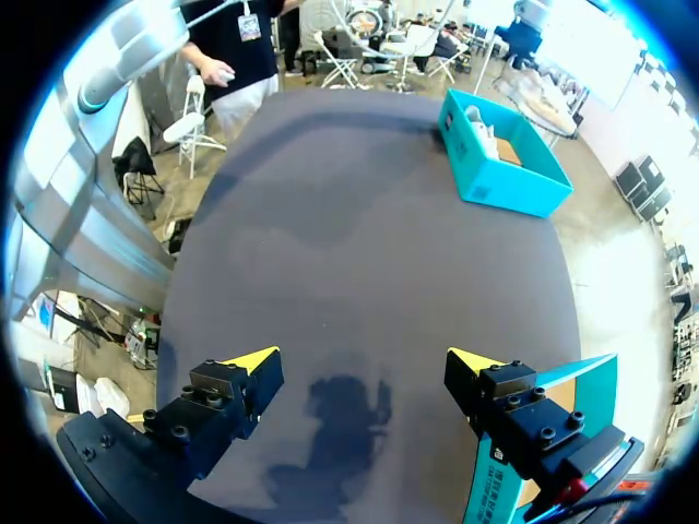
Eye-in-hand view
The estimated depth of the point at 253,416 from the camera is 7.2 cm.
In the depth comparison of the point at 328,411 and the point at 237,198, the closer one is the point at 328,411.
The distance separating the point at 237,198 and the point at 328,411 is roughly 48.4 cm.
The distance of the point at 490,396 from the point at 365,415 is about 31.4 cm.
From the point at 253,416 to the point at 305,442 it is 31.2 cm.
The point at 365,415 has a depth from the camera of 31.3 cm.
